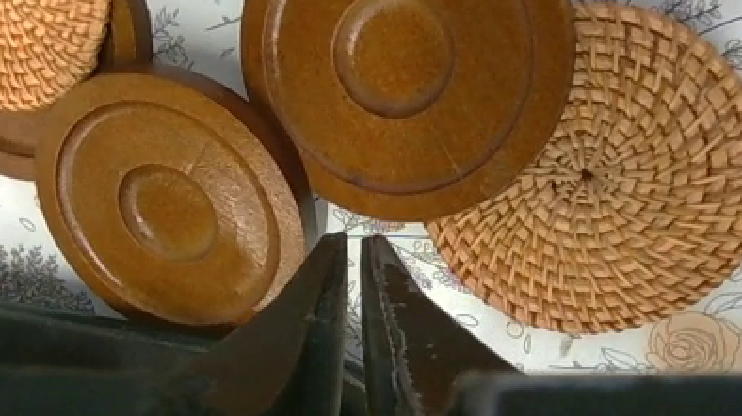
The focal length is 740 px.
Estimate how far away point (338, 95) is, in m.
0.24
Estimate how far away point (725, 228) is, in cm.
22.0
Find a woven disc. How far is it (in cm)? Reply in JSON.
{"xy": [641, 204], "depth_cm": 22.6}
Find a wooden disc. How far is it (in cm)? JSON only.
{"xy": [407, 21], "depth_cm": 23.1}
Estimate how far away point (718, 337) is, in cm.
23.3
